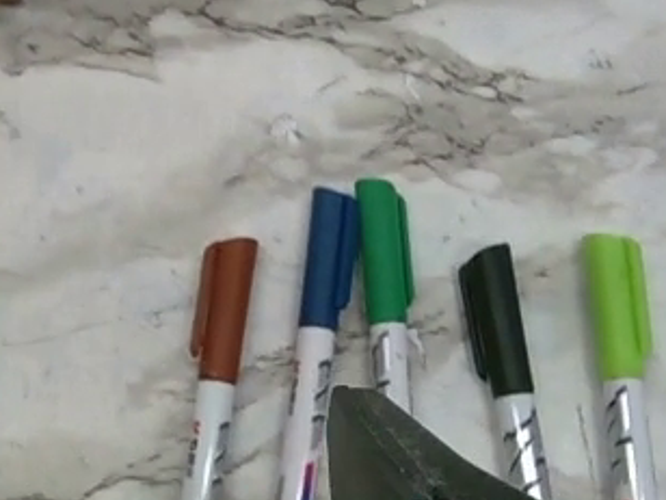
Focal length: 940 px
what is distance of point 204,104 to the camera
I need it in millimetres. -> 283 millimetres
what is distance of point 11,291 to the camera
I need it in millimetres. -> 259 millimetres
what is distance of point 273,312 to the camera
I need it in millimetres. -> 265 millimetres
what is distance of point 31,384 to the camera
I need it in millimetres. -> 252 millimetres
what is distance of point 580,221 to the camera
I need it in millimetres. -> 282 millimetres
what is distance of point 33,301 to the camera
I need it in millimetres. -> 259 millimetres
